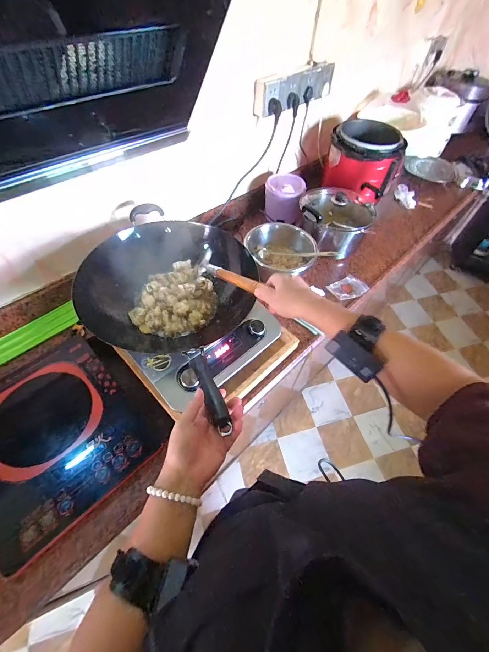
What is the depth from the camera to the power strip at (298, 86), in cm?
93.7
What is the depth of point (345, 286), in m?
0.95
